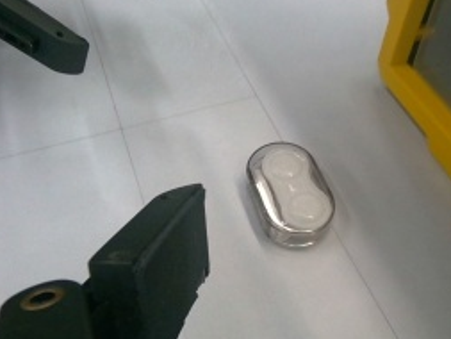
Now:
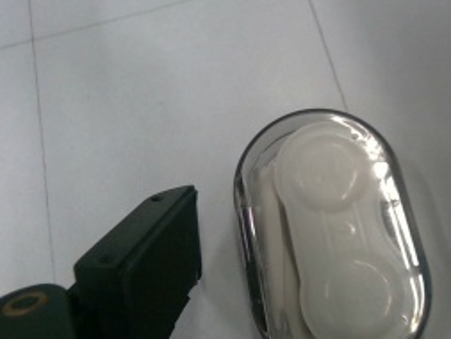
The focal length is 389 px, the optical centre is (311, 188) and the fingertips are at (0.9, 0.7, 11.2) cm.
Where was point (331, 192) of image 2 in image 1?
[287, 172]
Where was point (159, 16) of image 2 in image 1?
[189, 116]
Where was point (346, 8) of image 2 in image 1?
[281, 109]
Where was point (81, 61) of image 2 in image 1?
[150, 137]
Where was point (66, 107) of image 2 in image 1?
[145, 158]
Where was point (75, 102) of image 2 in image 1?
[150, 155]
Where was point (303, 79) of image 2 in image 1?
[265, 138]
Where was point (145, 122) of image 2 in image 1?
[189, 161]
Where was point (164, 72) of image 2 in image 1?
[196, 139]
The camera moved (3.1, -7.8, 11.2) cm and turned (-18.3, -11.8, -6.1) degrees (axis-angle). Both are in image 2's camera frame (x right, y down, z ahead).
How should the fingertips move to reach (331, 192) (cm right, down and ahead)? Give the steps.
Match in image 1: (287, 172)
Lens distortion: small
Without the rotation = (287, 172) rotated by (18.3, 11.8, 6.1) degrees = (378, 42)
Shift in y = 42 - 192 = -150 px
Pixels from centre = 42 - 188 = -146 px
Depth = (focal length · move down - pixels from centre · move ahead) / shift = (389 · (-7.8) - (-146) · 11.2) / (-150) = (-3034.2 - (-1635.2)) / (-150) = -1399 / (-150) = 9.3 cm
Right of the camera = (x - centre x) · depth / focal length = (331 - 311) · 9.3 / 389 = 0.5 cm
Down from the camera = (y - centre y) · depth / focal length = (192 - 188) · 9.3 / 389 = 0.1 cm
From the fingertips = (right, down, depth) - fingertips = (0.5, 0.1, 9.3) - (0.9, 0.7, 11.2) = (-0.4, -0.6, -1.9) cm
Between the fingers? maybe
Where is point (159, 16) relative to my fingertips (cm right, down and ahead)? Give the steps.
Match in image 1: (189, 116)
Lens distortion: small
Without the rotation = (189, 116) rotated by (18.3, 11.8, 6.1) degrees = (280, -29)
Shift in x = 280 - 159 = 121 px
Pixels from centre = 280 - 311 = -31 px
Depth = (focal length · move right - pixels from centre · move ahead) / shift = (389 · 3.1 - (-31) · 11.2) / 121 = (1205.9 - (-347.2)) / 121 = 1553.1 / 121 = 12.8 cm
Right of the camera = (x - centre x) · depth / focal length = (159 - 311) · 12.8 / 389 = -5.0 cm
Down from the camera = (y - centre y) · depth / focal length = (16 - 188) · 12.8 / 389 = -5.7 cm
From the fingertips = (right, down, depth) - fingertips = (-5.0, -5.7, 12.8) - (0.9, 0.7, 11.2) = (-5.9, -6.4, 1.6) cm
Between the fingers? no
